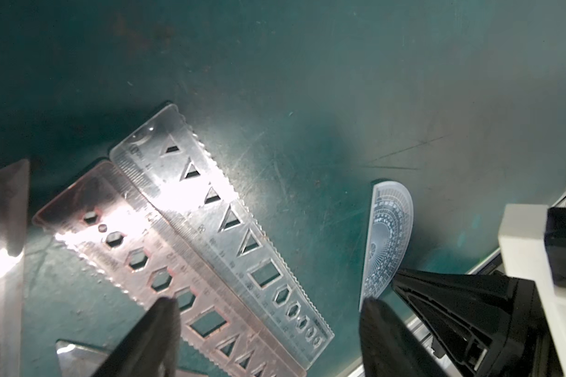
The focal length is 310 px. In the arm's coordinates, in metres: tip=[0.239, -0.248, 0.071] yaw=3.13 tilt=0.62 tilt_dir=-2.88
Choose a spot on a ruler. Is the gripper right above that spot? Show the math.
Ruler: at (163, 157)
Going straight down, the gripper lands at: (196, 222)
Offset right in the picture ≈ -0.011 m
Offset up in the picture ≈ 0.033 m
Picture right, in the arm's axes = (cos(yaw), sin(yaw)) = (cos(3.13), sin(3.13)) = (-1.000, 0.012)
Picture up, in the arm's axes = (-sin(yaw), cos(yaw)) = (-0.012, -1.000)
Move = offset right × picture right + offset up × picture up = -0.011 × (-1.000, 0.012) + 0.033 × (-0.012, -1.000) = (0.011, -0.033) m
New position = tip + move = (0.239, -0.248) + (0.011, -0.033) = (0.250, -0.281) m
Length of the move = √(0.011² + (-0.033)²) = 0.035 m
Lined up (within 0.02 m)? 0.035 ≥ 0.02, so no
